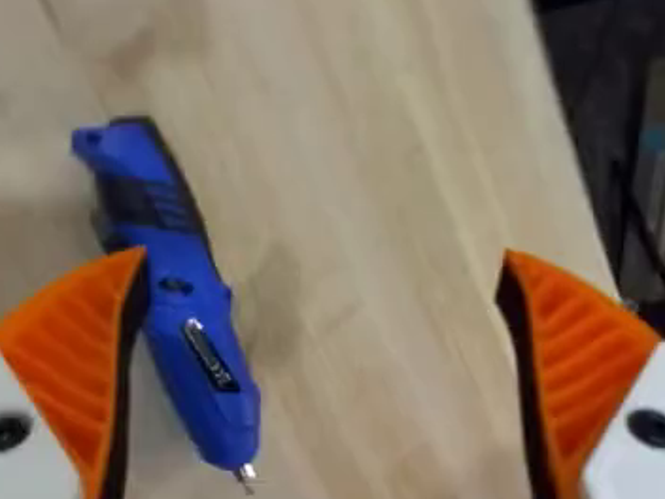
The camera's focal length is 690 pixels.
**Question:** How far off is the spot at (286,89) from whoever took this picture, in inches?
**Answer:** approximately 16.7 inches

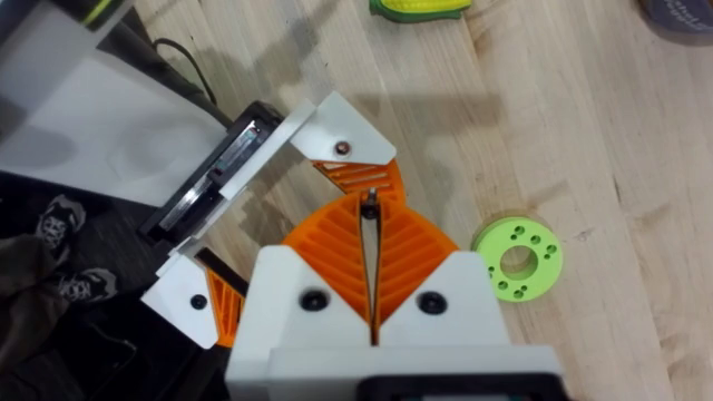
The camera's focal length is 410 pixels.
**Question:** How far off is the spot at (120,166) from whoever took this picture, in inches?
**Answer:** approximately 7.2 inches

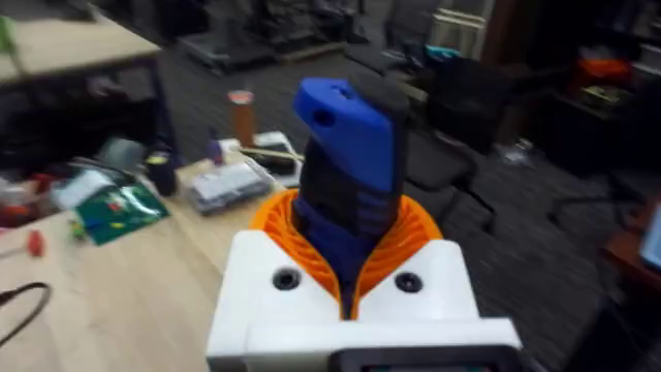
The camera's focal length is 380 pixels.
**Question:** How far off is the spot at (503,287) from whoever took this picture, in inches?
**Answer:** approximately 78.7 inches

